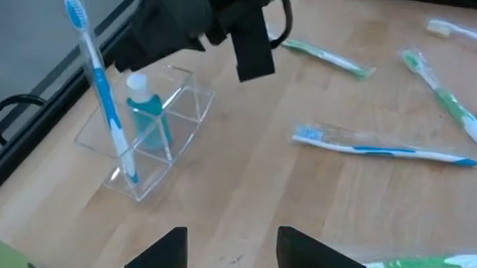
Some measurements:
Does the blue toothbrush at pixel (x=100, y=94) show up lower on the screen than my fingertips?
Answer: No.
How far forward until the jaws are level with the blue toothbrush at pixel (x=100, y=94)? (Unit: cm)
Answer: Approximately 19.6 cm.
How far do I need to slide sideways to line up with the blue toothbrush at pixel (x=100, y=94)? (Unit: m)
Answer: Estimate: 0.097 m left.
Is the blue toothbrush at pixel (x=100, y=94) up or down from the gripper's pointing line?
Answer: The gripper should go up.
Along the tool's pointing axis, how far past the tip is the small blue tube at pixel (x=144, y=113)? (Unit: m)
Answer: About 0.225 m.
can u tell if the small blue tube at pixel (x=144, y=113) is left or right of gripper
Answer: Left.
